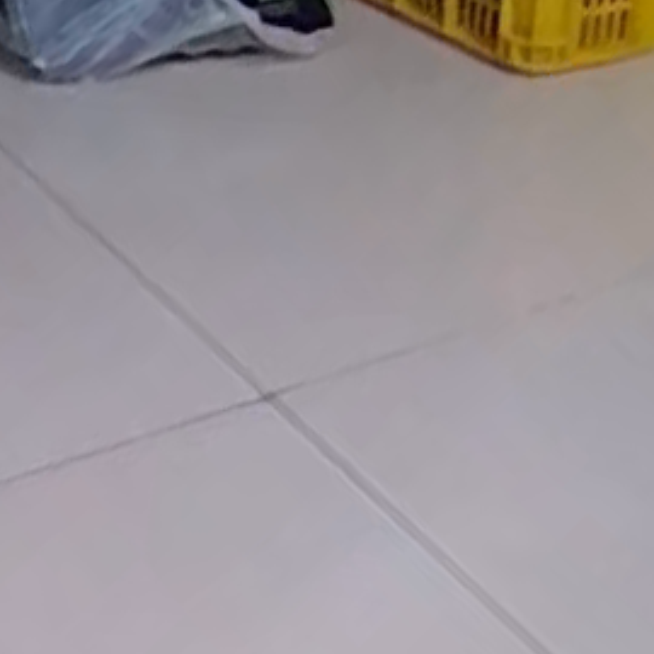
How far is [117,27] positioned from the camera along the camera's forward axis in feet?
3.90

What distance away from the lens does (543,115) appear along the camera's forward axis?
1261 millimetres

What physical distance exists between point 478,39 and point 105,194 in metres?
0.36

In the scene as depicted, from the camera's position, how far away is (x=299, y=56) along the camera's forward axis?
4.147 feet

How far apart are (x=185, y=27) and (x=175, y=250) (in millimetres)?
209

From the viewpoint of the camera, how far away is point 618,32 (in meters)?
1.20

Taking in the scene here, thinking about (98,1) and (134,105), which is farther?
(134,105)

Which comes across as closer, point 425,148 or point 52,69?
point 52,69

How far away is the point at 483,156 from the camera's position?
126.2 centimetres

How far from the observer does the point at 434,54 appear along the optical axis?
52.14 inches

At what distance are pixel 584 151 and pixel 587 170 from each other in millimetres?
17

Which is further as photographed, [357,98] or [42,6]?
[357,98]

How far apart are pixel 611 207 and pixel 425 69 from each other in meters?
0.21

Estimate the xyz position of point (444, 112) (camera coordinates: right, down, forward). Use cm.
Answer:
(10.5, -19.1, 129.2)

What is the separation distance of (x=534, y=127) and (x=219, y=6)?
0.965 ft

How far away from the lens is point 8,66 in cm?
124.0

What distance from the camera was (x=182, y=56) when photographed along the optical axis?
1.28 metres

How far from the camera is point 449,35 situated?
1.30 m

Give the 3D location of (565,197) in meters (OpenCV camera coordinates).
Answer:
(0.203, -0.111, 1.239)

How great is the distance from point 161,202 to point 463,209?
273 mm

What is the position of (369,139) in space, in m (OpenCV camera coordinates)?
(0.038, -0.167, 1.285)
